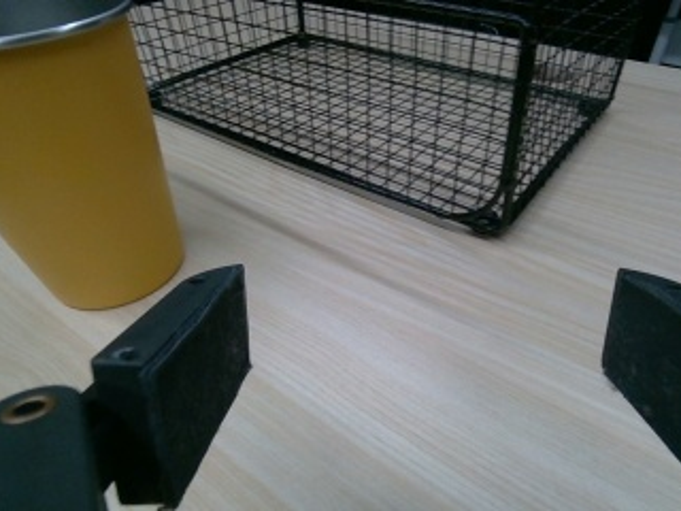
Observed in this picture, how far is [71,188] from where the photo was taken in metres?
0.169

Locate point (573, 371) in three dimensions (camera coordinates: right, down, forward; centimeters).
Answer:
(9.1, 4.5, 17.2)

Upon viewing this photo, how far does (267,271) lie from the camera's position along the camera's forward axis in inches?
8.83

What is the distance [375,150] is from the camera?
30.7cm

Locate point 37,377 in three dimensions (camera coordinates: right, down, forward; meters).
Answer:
(-0.115, 0.047, 0.184)

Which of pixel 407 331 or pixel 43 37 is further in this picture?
pixel 407 331

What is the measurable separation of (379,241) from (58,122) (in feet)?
0.466

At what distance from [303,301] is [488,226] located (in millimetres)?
100

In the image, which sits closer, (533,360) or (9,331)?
(533,360)

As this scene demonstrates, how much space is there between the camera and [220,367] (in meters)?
0.083

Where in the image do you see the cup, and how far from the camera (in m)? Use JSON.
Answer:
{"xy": [45, 150], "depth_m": 0.157}

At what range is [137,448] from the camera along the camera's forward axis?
65 millimetres

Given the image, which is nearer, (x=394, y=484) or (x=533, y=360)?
(x=394, y=484)

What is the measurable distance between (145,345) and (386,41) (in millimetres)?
492

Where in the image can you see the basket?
(388,96)

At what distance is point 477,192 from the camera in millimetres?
263

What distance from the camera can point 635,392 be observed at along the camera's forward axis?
8.2 cm

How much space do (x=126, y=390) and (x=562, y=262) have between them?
208 mm

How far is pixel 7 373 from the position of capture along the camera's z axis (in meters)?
0.187
